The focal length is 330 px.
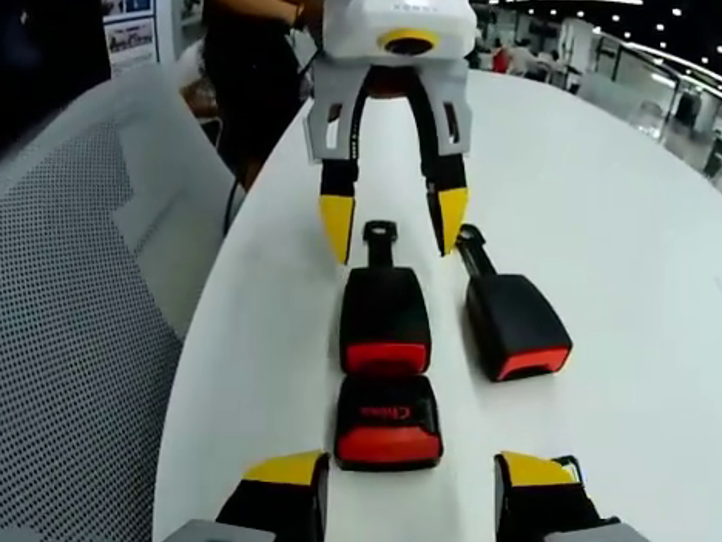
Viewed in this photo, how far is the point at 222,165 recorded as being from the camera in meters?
0.343

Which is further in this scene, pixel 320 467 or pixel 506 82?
pixel 506 82

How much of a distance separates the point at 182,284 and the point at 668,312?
17.65 inches

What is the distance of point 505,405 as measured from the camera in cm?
16.7

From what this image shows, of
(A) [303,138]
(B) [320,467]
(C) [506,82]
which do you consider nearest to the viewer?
(B) [320,467]

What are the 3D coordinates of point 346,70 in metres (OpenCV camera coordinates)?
(-0.012, -0.121, 0.171)

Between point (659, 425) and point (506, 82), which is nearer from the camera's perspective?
point (659, 425)

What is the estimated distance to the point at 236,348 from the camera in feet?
0.679

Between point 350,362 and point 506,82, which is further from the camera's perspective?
point 506,82

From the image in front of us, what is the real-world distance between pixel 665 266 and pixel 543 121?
0.524 meters

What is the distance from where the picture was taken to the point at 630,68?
305.9cm

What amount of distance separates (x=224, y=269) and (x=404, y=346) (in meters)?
0.178

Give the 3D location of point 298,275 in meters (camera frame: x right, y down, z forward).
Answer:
(-0.049, 0.003, 0.256)

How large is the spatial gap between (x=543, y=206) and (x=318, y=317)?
0.283m

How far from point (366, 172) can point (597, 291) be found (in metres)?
0.288

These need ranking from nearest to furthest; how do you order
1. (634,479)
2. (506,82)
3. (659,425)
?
1. (634,479)
2. (659,425)
3. (506,82)

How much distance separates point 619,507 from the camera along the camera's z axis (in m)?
0.104

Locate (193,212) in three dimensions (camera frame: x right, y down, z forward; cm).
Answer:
(-16.8, -6.0, 29.3)

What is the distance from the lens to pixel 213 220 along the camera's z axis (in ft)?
1.039

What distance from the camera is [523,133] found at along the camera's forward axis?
21.04 inches

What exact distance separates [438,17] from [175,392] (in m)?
0.254

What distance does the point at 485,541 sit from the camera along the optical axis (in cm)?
11.1

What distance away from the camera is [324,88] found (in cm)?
17.6
